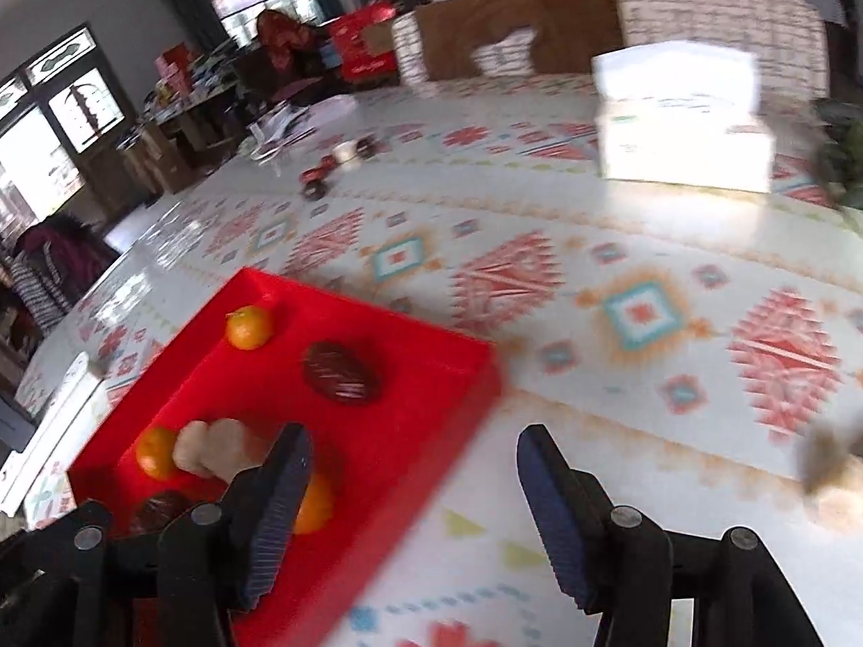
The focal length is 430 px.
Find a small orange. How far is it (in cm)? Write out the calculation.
Location: (251, 325)
Opposite edges: (249, 306), (249, 350)
Size in pixels = 350 - 306 = 44 px
Physical size: about 3.1 cm
Depth = focal length * physical size / size in pixels = 430 * 3.1 / 44 = 30.3 cm
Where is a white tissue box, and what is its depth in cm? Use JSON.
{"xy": [653, 142], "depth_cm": 25.8}
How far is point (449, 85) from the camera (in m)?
0.63
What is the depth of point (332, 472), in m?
0.21
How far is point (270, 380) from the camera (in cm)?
27.3
